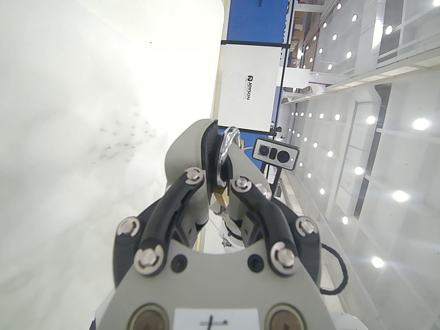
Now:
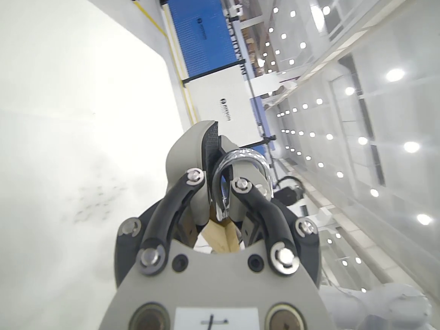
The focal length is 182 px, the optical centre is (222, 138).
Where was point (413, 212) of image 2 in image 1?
[371, 252]
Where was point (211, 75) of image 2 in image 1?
[249, 46]
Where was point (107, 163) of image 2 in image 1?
[147, 103]
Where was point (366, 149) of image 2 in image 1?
[357, 180]
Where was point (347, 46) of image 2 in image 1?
[391, 75]
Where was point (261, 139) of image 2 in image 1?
[269, 130]
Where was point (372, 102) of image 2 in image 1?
[385, 139]
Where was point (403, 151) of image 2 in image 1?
[390, 197]
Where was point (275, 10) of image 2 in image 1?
[338, 6]
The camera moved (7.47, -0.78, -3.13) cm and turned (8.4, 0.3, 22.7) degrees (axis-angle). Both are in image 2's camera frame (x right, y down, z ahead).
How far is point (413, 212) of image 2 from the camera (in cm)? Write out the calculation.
In image 1: (371, 252)
Lens distortion: too large to triangulate
Depth by eye ≈ 392.1 cm
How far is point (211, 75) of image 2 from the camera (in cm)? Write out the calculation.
In image 1: (249, 46)
Lens distortion: small
With the camera's turn undone = (249, 46) rotated by (-8.4, -0.3, -22.7) degrees = (216, 74)
Shift in x = 216 − 211 = 5 px, too small to triangulate
Depth by eye ≈ 317.0 cm
